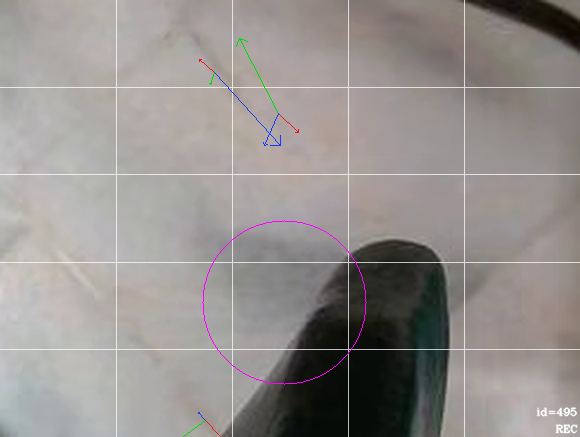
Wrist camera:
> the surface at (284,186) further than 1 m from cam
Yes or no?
no
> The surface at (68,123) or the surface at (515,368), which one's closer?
the surface at (515,368)
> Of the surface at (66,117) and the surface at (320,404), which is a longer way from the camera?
the surface at (66,117)
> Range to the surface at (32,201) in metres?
0.750 m
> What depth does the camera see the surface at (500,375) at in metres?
0.656 m
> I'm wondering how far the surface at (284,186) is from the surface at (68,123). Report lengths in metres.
0.182 m
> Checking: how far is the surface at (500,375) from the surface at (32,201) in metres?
0.385 m
